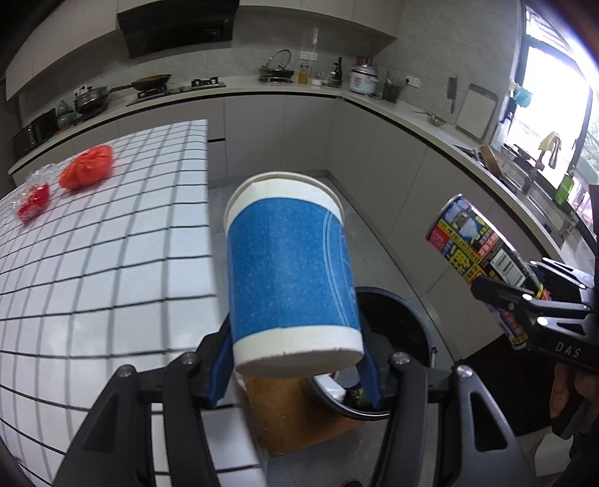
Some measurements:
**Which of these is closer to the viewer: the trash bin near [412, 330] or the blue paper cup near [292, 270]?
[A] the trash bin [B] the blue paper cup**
[B] the blue paper cup

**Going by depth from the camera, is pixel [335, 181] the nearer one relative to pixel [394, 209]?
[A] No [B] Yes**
[A] No

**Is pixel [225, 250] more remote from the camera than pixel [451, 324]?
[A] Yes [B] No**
[A] Yes

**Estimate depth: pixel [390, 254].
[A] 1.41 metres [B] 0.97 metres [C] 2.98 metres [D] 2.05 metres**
[A] 1.41 metres

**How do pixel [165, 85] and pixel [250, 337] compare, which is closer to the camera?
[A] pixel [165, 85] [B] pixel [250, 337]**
[B] pixel [250, 337]

